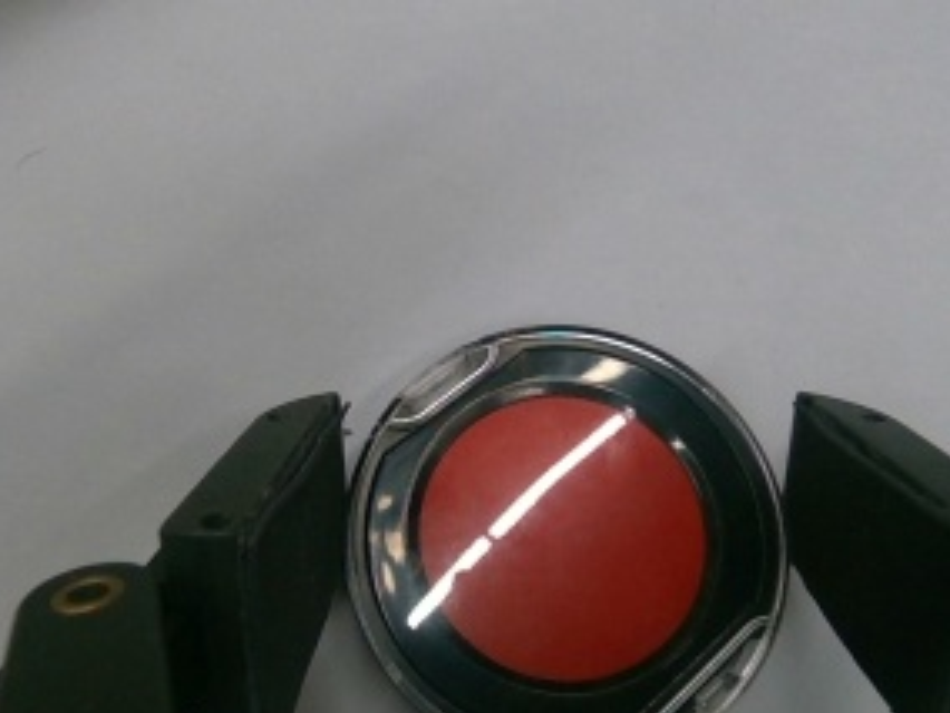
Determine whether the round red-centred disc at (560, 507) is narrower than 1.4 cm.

no

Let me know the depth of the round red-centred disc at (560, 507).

8.9 cm

